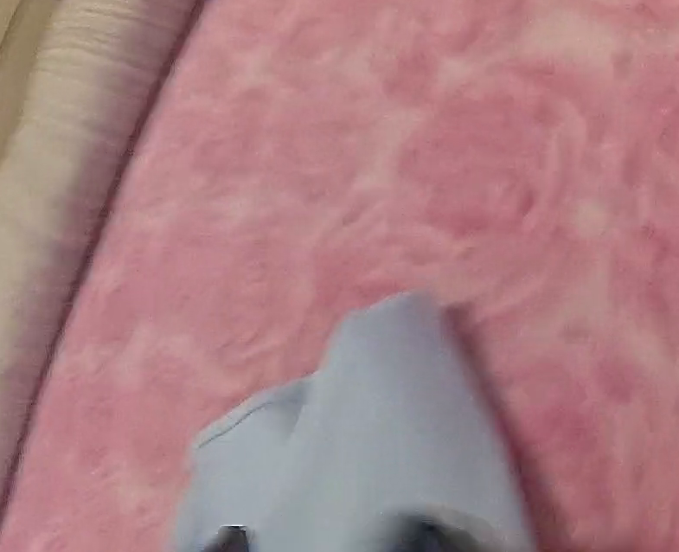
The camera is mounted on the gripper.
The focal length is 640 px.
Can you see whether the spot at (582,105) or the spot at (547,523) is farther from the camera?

the spot at (582,105)

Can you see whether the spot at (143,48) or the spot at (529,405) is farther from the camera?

the spot at (143,48)

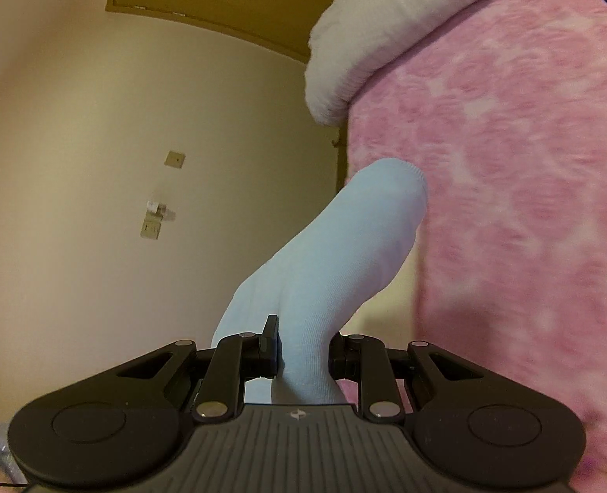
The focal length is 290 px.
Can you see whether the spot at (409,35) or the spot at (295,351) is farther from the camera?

the spot at (409,35)

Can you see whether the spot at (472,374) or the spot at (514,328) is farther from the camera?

the spot at (514,328)

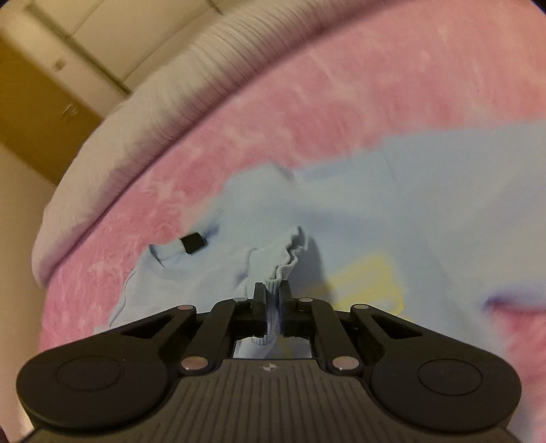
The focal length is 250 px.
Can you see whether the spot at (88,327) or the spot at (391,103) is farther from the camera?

the spot at (88,327)

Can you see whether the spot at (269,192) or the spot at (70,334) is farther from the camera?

the spot at (70,334)

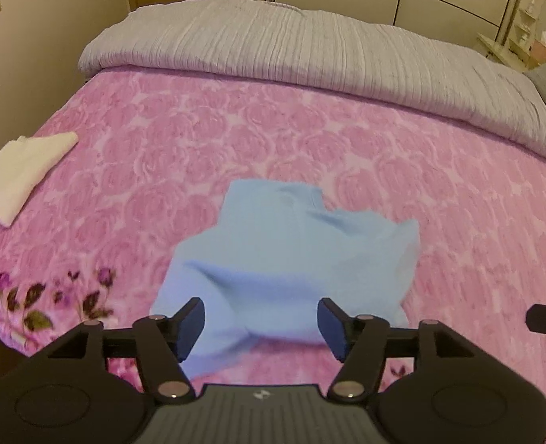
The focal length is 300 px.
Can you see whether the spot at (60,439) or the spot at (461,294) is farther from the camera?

the spot at (461,294)

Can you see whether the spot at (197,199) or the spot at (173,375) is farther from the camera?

the spot at (197,199)

